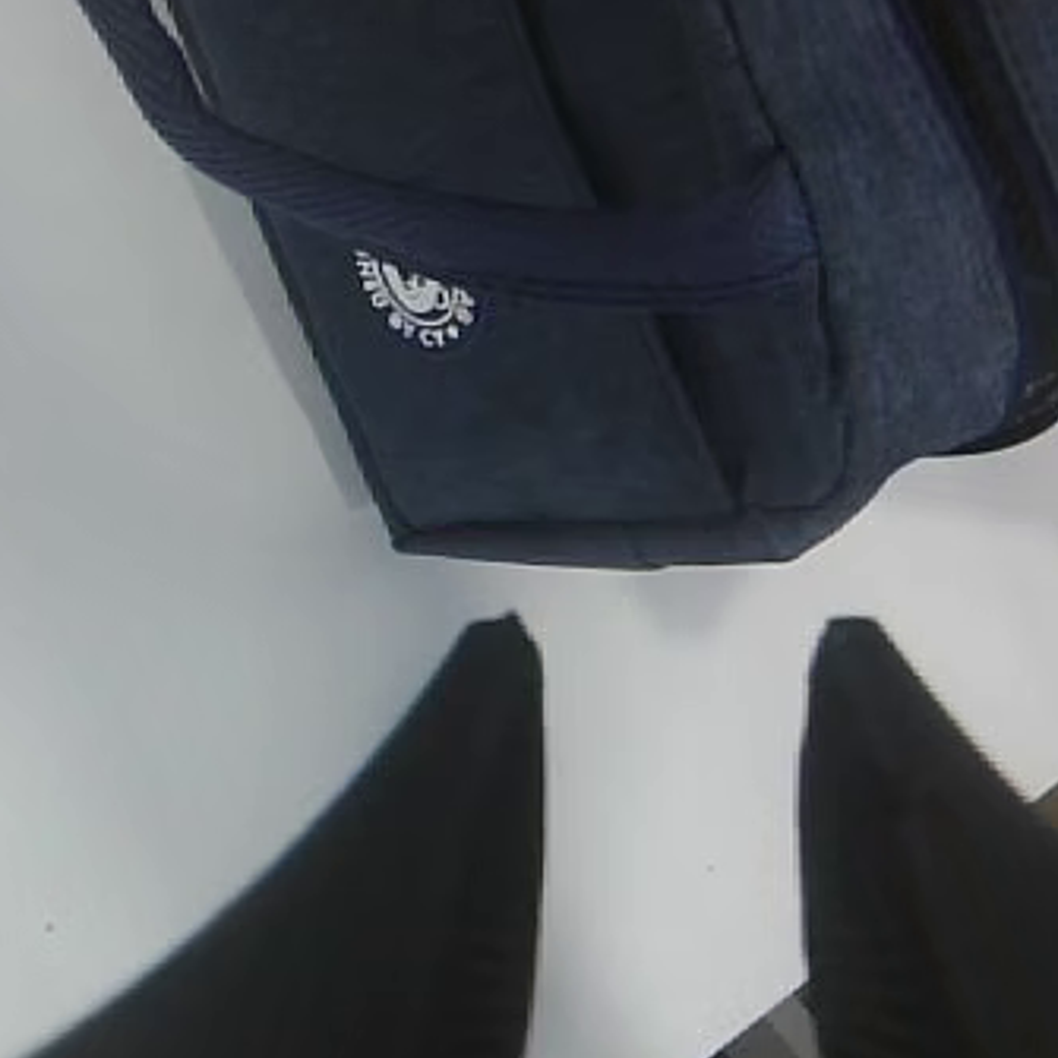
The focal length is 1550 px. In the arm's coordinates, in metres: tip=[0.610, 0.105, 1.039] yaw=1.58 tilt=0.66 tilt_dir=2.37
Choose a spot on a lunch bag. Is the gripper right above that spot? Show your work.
Lunch bag: at (680, 58)
Where the gripper would land: (98, 560)
Error right in the picture ≈ 0.053 m
Error up in the picture ≈ 0.084 m
Picture right, in the arm's axes = (cos(yaw), sin(yaw)) = (cos(1.58), sin(1.58)) = (-0.009, 1.000)
Picture up, in the arm's axes = (-sin(yaw), cos(yaw)) = (-1.000, -0.009)
Move = error right × picture right + error up × picture up = 0.053 × (-0.009, 1.000) + 0.084 × (-1.000, -0.009) = (-0.084, 0.052) m
Target = tip + move = (0.610, 0.105) + (-0.084, 0.052) = (0.526, 0.157) m
Distance to move = √((-0.084)² + 0.052²) = 0.099 m
Lined up (within 0.02 m)? 0.099 ≥ 0.02, so no
